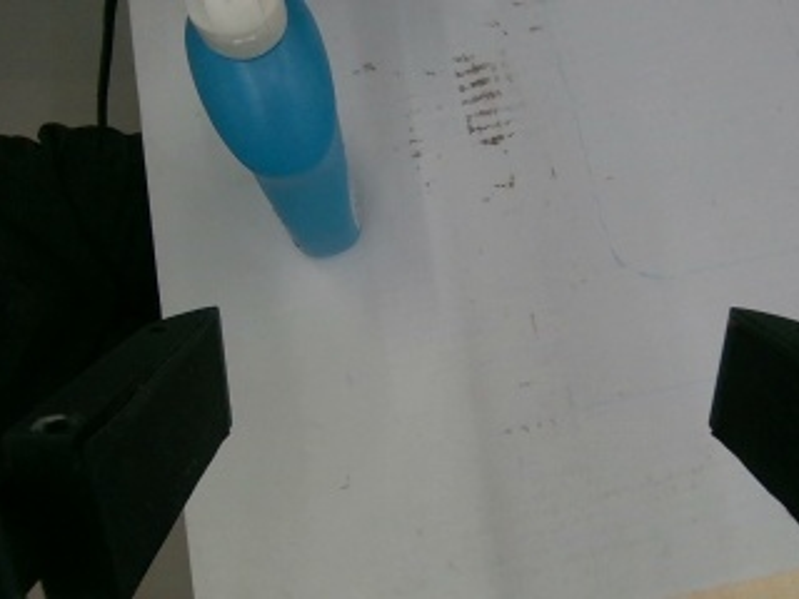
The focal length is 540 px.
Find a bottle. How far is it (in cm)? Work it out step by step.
Position in the image: (258, 66)
Opposite edges: (220, 135), (335, 114)
Size in the image = √((335 − 220)² + (135 − 114)²) = 117 px
True size ≈ 4.6 cm
Depth = focal length × true size ÷ size in the image = 540 × 4.6 ÷ 117 = 21.2 cm
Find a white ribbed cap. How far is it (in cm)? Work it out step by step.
Position in the image: (240, 26)
Opposite edges: (200, 29), (283, 29)
Size in the image = 283 − 200 = 83 px
True size ≈ 2.8 cm
Depth = focal length × true size ÷ size in the image = 540 × 2.8 ÷ 83 = 18.2 cm
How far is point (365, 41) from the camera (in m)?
0.39
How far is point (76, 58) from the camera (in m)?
1.08
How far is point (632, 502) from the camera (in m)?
0.34
